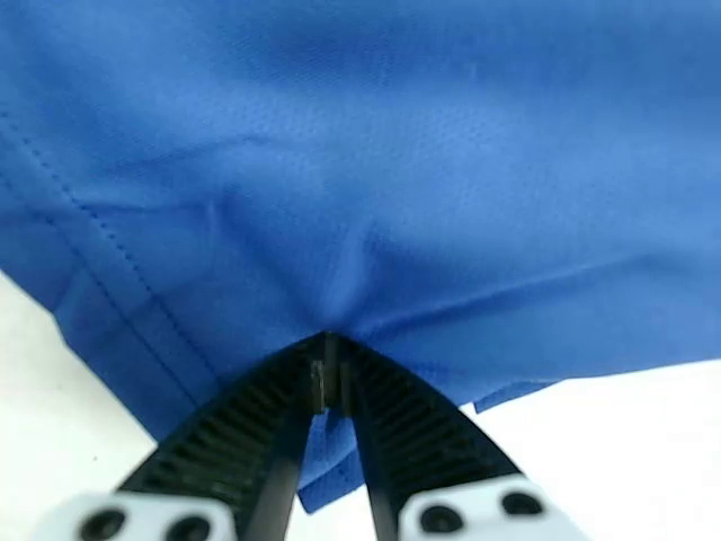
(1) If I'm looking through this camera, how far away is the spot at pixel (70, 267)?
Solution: 0.111 m
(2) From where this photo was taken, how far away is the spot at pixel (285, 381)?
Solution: 0.107 m
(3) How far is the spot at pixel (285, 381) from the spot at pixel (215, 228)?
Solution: 0.039 m
